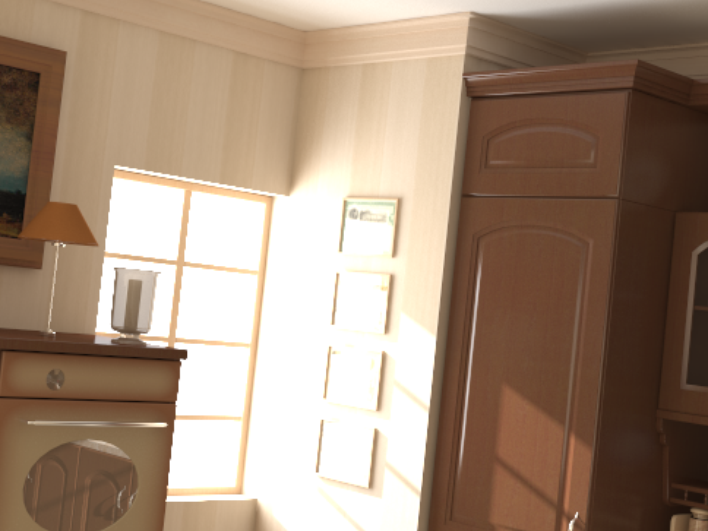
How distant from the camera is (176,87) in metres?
4.36

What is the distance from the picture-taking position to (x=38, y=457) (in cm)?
350

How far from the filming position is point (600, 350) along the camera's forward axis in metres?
3.75

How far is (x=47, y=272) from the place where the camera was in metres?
4.04

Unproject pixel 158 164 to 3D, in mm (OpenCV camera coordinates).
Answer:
(-654, -338, 4321)

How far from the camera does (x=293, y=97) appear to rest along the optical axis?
4721 millimetres

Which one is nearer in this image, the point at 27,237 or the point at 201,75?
the point at 27,237

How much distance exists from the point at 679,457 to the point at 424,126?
1.32m

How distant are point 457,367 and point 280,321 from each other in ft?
2.74

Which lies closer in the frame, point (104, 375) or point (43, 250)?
point (104, 375)

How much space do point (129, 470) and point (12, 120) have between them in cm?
112

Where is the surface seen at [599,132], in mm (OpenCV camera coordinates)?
(720, -392, 3833)

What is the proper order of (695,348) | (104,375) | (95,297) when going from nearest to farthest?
(104,375)
(695,348)
(95,297)

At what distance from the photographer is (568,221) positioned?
388 cm

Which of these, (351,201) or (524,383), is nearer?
(524,383)

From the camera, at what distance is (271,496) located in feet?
15.2

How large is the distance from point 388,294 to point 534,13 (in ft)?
3.36

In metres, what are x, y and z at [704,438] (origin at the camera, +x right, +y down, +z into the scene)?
(1.10, 0.54, 4.11)

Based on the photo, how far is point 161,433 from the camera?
3.78m

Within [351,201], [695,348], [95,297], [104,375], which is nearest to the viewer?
[104,375]

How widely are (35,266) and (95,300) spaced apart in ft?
0.87

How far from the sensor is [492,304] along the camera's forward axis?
4061 millimetres

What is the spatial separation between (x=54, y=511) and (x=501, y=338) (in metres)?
1.43
